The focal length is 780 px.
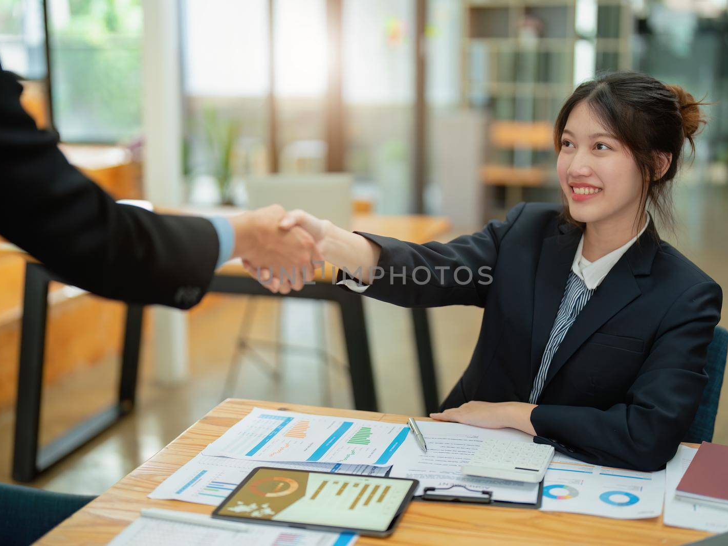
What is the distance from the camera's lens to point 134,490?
1.24 m

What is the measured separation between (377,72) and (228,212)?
367 cm

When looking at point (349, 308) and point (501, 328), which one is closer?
point (501, 328)

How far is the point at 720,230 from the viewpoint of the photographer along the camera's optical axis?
773 cm

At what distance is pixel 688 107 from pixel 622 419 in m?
0.66

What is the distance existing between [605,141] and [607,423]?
57cm

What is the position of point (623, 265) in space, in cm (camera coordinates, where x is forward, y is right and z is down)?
(158, 53, -2)

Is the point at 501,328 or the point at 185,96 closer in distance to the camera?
the point at 501,328

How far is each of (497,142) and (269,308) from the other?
158 inches

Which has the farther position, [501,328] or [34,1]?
[34,1]

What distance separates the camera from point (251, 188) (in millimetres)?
3066

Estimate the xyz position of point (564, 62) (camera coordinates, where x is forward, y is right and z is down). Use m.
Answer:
(8.23, 2.12, -2.22)

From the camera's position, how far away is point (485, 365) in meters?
1.72

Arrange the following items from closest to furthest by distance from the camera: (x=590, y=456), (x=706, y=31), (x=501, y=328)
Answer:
(x=590, y=456) → (x=501, y=328) → (x=706, y=31)

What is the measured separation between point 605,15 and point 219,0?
4.30 meters

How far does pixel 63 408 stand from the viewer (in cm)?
354

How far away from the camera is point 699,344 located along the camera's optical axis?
4.71ft

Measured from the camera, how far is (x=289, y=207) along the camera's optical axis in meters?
3.06

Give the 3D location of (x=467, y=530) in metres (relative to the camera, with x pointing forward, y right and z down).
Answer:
(1.12, 0.15, 0.37)

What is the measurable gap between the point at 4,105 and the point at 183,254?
0.35m

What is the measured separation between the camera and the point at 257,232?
1.68 m

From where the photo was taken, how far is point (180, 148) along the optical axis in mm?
3837

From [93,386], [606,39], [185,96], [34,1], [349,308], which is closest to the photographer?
[349,308]
